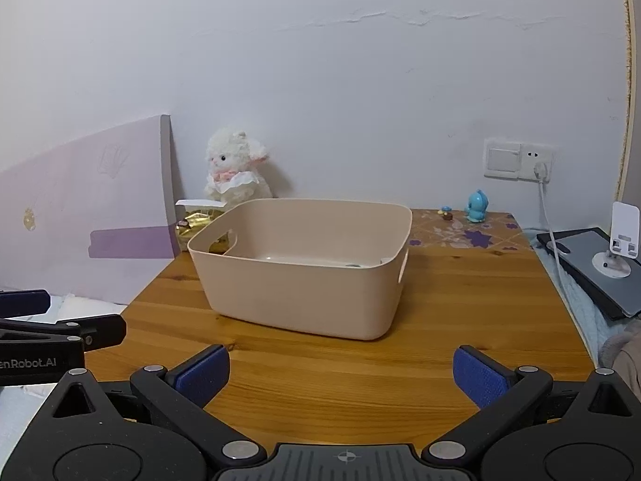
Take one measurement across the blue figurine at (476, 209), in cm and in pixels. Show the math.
True size ~ 7.2 cm
Opposite edges: (474, 222), (480, 189)
Size in pixels = sqrt((480 - 474)**2 + (222 - 189)**2) = 34 px
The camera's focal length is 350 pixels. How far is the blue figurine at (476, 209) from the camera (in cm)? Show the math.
Depth = focal length * true size / size in pixels = 350 * 7.2 / 34 = 74.1 cm
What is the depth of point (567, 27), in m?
0.528
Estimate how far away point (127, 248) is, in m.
0.866
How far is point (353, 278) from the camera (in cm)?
37.4
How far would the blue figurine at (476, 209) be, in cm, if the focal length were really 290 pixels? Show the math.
Depth = focal length * true size / size in pixels = 290 * 7.2 / 34 = 61.4 cm
